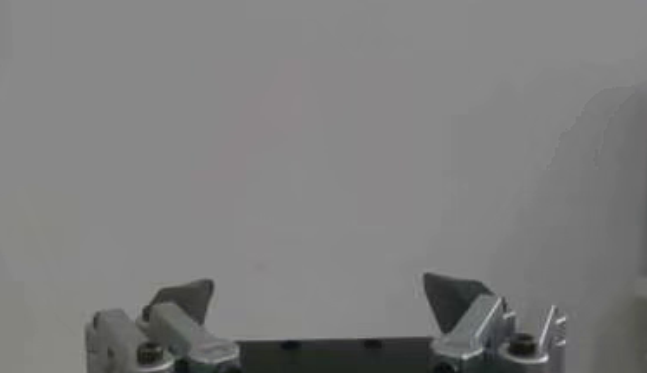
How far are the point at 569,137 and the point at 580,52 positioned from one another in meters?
0.098

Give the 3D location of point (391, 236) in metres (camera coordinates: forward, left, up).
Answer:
(0.601, -0.070, -0.052)

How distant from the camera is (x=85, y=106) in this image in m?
0.535

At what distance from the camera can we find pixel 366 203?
0.595 meters

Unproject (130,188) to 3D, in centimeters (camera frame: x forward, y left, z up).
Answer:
(54.2, 18.5, -0.1)

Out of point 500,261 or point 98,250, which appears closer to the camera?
point 98,250

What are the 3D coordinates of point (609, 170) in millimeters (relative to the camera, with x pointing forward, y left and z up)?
(661, -327, 18)

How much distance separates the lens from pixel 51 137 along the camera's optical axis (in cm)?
52.8

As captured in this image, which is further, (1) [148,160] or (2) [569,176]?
(2) [569,176]

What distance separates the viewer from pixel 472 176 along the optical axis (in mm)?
623

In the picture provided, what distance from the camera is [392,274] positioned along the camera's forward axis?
0.600m

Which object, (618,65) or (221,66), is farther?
(618,65)

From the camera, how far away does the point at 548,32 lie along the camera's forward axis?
0.643 m

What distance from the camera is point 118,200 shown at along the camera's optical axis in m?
0.540

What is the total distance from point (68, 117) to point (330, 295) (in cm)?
30.9

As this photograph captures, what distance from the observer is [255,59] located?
570 millimetres

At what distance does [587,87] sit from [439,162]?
20.1 cm

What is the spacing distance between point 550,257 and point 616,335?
0.389 feet

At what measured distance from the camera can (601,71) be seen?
65.8 centimetres

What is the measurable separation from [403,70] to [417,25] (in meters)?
0.052

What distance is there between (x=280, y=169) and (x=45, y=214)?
22.6cm
